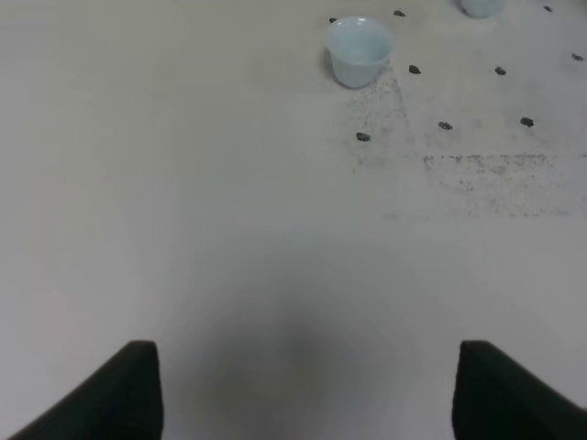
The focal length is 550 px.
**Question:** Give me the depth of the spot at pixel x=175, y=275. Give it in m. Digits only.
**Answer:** 0.365

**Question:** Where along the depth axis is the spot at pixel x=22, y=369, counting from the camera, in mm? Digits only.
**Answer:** 322

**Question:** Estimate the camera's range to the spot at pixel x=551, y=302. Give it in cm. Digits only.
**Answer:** 37.7

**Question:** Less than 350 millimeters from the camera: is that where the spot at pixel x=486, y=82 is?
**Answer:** nope

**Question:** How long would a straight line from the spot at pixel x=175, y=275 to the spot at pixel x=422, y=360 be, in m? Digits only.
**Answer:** 0.167

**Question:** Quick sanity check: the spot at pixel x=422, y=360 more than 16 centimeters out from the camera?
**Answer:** yep

